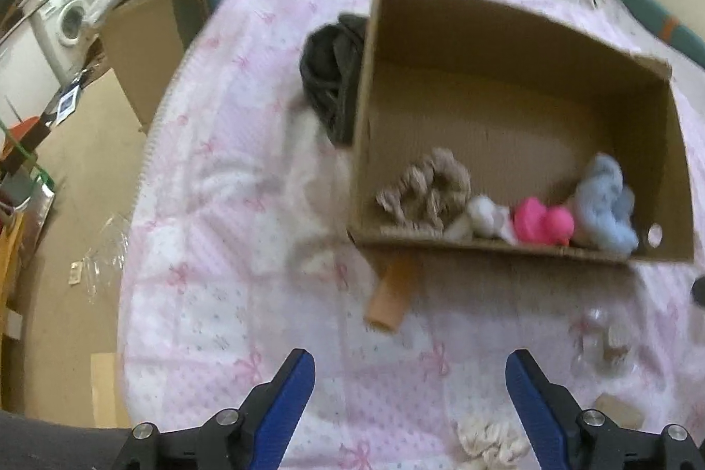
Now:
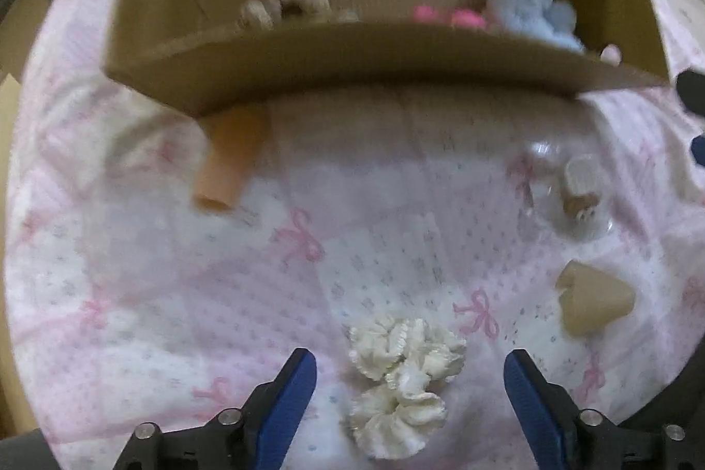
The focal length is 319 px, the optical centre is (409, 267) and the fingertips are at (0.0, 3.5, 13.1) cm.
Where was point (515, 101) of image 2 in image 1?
[583, 274]
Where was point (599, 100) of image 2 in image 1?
[642, 268]
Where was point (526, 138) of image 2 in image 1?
[586, 306]
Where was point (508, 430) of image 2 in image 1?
out of view
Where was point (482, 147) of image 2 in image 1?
[556, 311]
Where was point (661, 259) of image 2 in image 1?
[673, 391]
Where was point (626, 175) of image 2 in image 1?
[653, 328]
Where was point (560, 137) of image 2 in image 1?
[608, 304]
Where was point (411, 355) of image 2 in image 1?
[501, 442]
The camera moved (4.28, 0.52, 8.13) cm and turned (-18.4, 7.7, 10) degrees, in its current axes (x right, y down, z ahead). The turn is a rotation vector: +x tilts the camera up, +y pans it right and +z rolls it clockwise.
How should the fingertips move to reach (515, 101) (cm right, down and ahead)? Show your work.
Same point in image 1: (583, 274)
Lens distortion: too large to triangulate
Depth by eye ≈ 16.9 cm
Right of the camera ≈ 6.5 cm
Down from the camera ≈ -10.2 cm
From the fingertips = (right, down, depth) - fingertips = (6.5, -10.2, 16.9) - (0.0, 3.5, 13.1) = (6.5, -13.7, 3.8) cm
Between the fingers? no
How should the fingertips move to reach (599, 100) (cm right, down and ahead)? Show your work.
Same point in image 1: (642, 268)
Lens distortion: too large to triangulate
Depth by eye ≈ 19.0 cm
Right of the camera ≈ 14.6 cm
Down from the camera ≈ -12.9 cm
From the fingertips = (right, down, depth) - fingertips = (14.6, -12.9, 19.0) - (0.0, 3.5, 13.1) = (14.6, -16.4, 5.9) cm
Between the fingers? no
